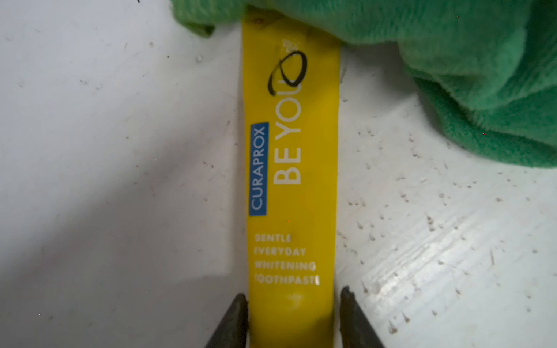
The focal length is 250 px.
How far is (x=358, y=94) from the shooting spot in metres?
0.102

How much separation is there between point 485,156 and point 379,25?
0.069 meters

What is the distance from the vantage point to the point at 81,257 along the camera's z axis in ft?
0.365

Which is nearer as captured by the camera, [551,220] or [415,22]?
[415,22]

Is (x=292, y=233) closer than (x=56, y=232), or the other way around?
(x=292, y=233)

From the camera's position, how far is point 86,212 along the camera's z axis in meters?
0.112

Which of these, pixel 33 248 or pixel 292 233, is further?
pixel 33 248

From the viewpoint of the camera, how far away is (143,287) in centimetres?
10.7

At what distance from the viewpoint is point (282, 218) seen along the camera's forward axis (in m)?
0.088

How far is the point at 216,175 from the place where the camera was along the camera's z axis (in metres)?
0.107

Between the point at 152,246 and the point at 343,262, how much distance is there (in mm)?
80

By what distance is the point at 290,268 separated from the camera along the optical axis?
8.7cm

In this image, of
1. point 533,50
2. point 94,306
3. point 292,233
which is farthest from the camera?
point 94,306

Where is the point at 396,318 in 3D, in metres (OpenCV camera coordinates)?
(0.046, 0.053, 0.095)

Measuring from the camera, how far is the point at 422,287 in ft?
0.309

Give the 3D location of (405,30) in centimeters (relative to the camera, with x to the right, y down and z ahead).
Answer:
(3.3, -3.5, 6.1)

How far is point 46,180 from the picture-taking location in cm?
11.6

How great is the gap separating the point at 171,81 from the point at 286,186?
71 mm

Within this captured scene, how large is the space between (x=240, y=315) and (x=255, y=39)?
95 mm

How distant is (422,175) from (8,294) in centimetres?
18.2

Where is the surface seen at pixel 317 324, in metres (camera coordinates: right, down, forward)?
(0.014, 0.049, 0.086)

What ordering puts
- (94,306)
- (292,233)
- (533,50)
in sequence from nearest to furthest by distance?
(533,50)
(292,233)
(94,306)

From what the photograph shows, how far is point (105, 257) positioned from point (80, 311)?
0.023m
